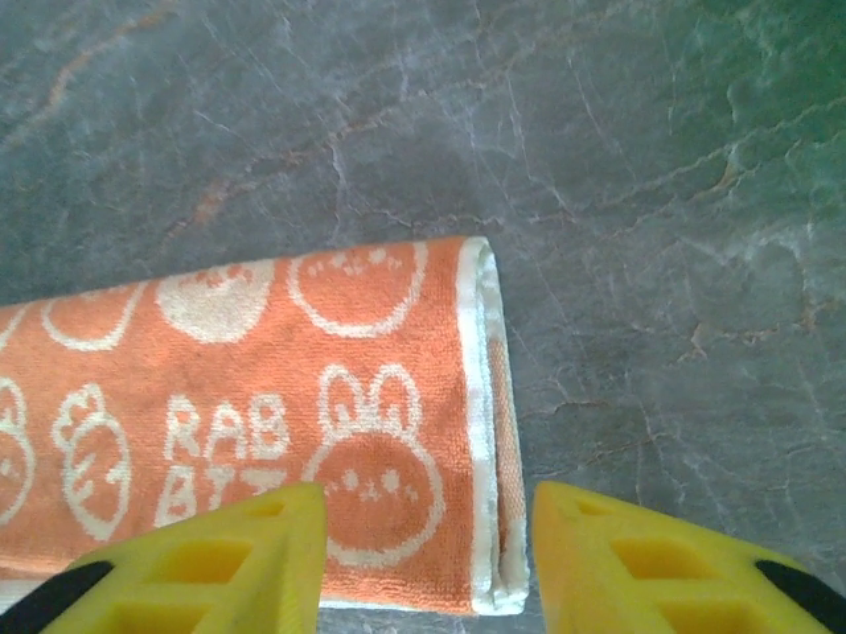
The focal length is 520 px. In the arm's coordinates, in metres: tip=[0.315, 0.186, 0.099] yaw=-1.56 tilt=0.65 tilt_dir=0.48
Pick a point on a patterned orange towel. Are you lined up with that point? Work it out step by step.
Patterned orange towel: at (163, 402)
Going straight down, the gripper lands at: (499, 453)
Offset right in the picture ≈ -0.127 m
Offset up in the picture ≈ 0.012 m
Picture right, in the arm's axes = (cos(yaw), sin(yaw)) = (cos(-1.56), sin(-1.56)) = (0.011, -1.000)
Picture up, in the arm's axes = (-sin(yaw), cos(yaw)) = (1.000, 0.011)
Move = offset right · picture right + offset up · picture up = -0.127 · (0.011, -1.000) + 0.012 · (1.000, 0.011) = (0.011, 0.127) m
Target = tip + move = (0.315, 0.186) + (0.011, 0.127) = (0.326, 0.313) m
Distance to move = √(0.011² + 0.127²) = 0.127 m
Lined up (within 0.02 m)? 0.127 ≥ 0.02, so no
